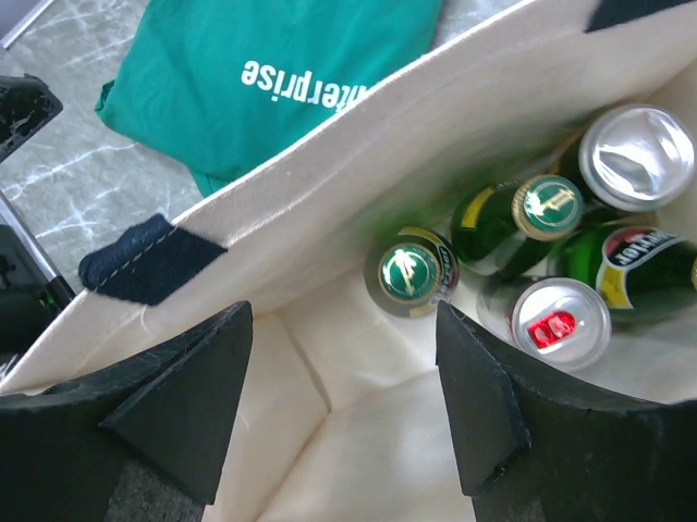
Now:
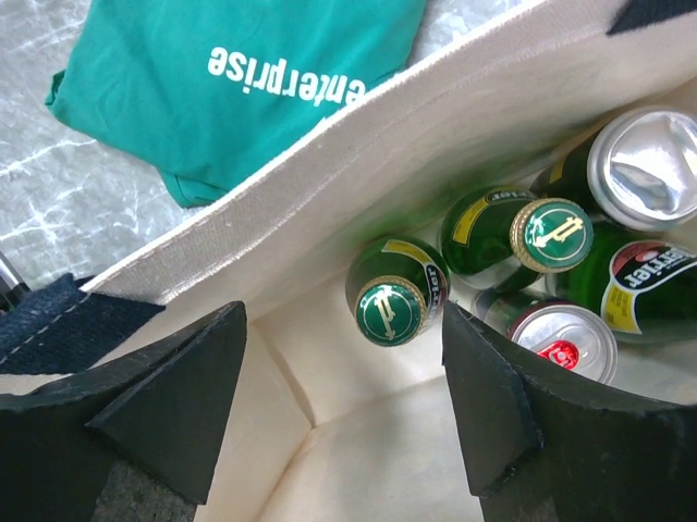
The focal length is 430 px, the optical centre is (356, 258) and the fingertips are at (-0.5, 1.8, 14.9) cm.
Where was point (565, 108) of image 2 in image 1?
[559, 103]
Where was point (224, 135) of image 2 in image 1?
[253, 138]
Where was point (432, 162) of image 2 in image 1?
[443, 152]
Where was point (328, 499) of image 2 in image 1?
[341, 481]
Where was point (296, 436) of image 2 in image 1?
[313, 419]
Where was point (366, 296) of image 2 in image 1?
[388, 260]
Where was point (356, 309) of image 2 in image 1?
[376, 279]
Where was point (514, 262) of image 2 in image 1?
[517, 236]
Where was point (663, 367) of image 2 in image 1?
[654, 341]
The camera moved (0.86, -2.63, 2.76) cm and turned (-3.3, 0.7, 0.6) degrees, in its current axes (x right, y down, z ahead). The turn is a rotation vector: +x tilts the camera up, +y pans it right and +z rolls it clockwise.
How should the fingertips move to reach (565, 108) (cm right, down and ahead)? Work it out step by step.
Match in image 1: (559, 103)
Lens distortion: small
Corrected for the turn = (559, 103) rotated by (3.3, -0.7, -0.6) degrees = (555, 73)
Parallax in y = 73 − 108 = -35 px
Pixels from centre = 73 − 258 = -185 px
Depth = (focal length × move down − pixels from centre × move ahead) / parallax = (430 × (-2.63) − (-185) × 2.76) / (-35) = (-1130.9 − (-510.6)) / (-35) = -620.3 / (-35) = 17.7 cm
Right of the camera ≈ 8.7 cm
Down from the camera ≈ -6.3 cm
From the fingertips = (right, down, depth) − fingertips = (8.7, -6.3, 17.7) − (-0.5, 1.8, 14.9) = (9.2, -8.1, 2.8) cm
Is that point where the fingertips would close? no
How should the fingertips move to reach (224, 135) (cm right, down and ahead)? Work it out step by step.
Match in image 1: (253, 138)
Lens distortion: small
Corrected for the turn = (253, 138) rotated by (3.3, -0.7, -0.6) degrees = (244, 112)
Parallax in y = 112 − 135 = -23 px
Pixels from centre = 112 − 258 = -146 px
Depth = (focal length × move down − pixels from centre × move ahead) / parallax = (430 × (-2.63) − (-146) × 2.76) / (-23) = (-1130.9 − (-402.96)) / (-23) = -727.94 / (-23) = 31.6 cm
Right of the camera = (x − centre x) × depth / focal length = (224 − 356) × 31.6 / 430 = -9.7 cm
Down from the camera = (y − centre y) × depth / focal length = (135 − 258) × 31.6 / 430 = -9.0 cm
From the fingertips = (right, down, depth) − fingertips = (-9.7, -9.0, 31.6) − (-0.5, 1.8, 14.9) = (-9.2, -10.8, 16.7) cm
Is that point where the fingertips would close? no
